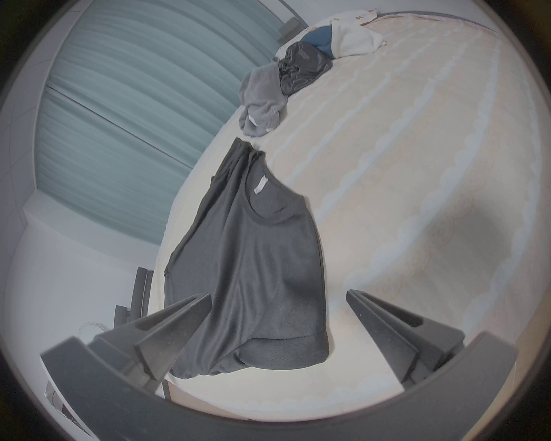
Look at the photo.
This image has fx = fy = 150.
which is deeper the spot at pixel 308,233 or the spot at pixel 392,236 The spot at pixel 308,233.
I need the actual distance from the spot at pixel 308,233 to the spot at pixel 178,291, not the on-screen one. Approximately 40.6 cm.
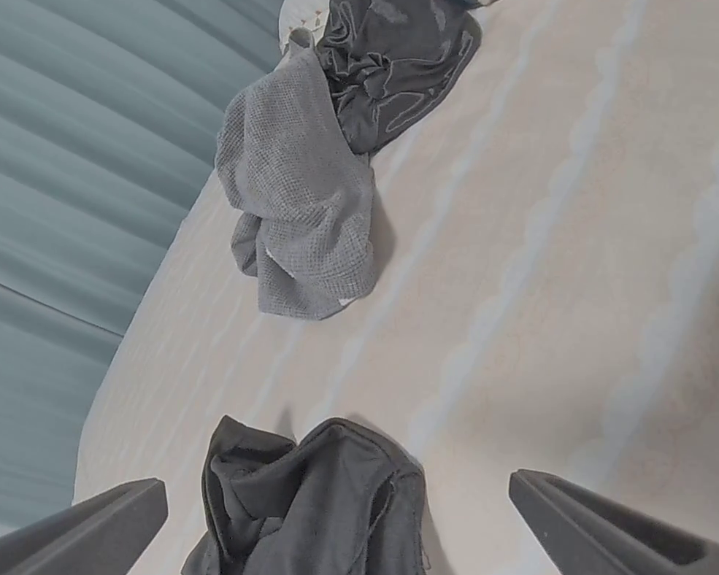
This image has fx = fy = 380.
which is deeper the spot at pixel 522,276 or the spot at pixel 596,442 The spot at pixel 522,276.
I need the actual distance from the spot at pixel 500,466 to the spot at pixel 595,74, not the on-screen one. Approximately 21.9 cm.
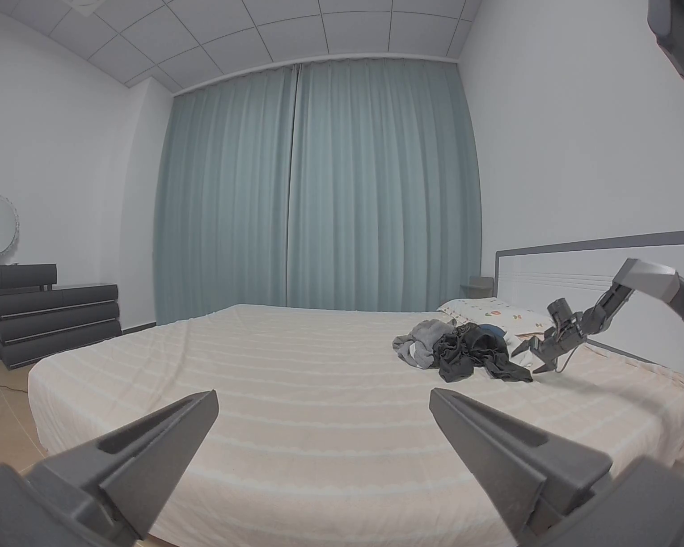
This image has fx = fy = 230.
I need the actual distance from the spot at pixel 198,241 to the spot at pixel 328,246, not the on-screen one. Approximately 131.0 cm.
